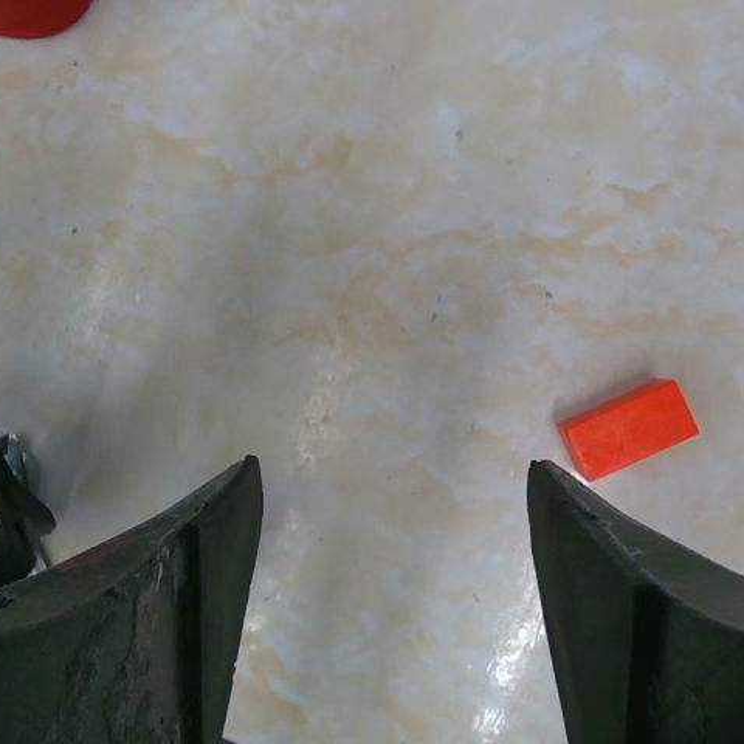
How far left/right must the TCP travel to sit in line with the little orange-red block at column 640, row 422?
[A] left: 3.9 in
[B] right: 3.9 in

[B] right: 3.9 in

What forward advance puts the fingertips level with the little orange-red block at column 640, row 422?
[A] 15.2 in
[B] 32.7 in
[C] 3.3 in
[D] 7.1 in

[C] 3.3 in

